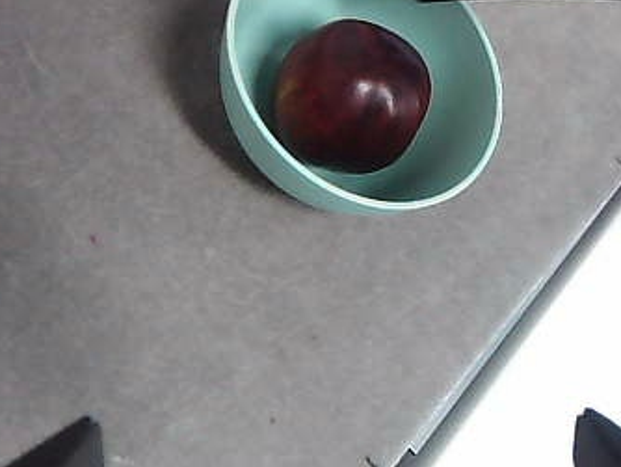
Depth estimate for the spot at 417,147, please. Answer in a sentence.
The spot at 417,147 is at a depth of 36.6 cm.
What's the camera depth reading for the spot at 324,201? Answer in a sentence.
The spot at 324,201 appears at a camera distance of 32.1 cm.
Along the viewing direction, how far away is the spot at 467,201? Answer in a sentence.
The estimated depth of the spot at 467,201 from the camera is 39.6 cm.
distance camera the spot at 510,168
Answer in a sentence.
The z-distance from the camera to the spot at 510,168 is 41.3 cm.
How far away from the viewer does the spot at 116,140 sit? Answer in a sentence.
From the lens, the spot at 116,140 is about 33.6 cm away.
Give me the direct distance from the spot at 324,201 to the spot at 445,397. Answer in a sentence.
Measured in 3D, the distance from the spot at 324,201 to the spot at 445,397 is 10.5 cm.
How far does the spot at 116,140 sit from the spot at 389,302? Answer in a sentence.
The actual distance between the spot at 389,302 and the spot at 116,140 is close to 13.2 cm.
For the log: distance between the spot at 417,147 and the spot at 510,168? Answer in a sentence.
A straight line from the spot at 417,147 to the spot at 510,168 would be 7.0 cm long.
